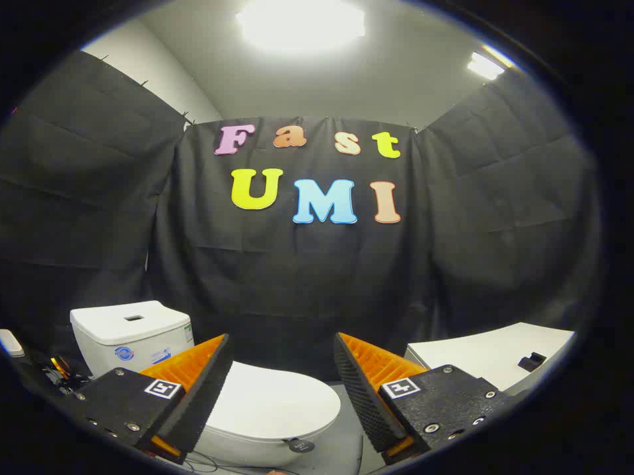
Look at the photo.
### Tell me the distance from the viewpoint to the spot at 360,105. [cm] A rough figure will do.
approx. 199 cm

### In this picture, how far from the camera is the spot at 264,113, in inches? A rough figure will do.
approx. 87 in

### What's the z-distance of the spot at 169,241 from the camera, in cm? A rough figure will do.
approx. 112 cm

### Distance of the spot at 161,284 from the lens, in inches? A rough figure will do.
approx. 42 in

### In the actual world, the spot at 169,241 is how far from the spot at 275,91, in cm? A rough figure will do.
approx. 213 cm

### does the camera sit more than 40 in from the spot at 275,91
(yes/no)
yes

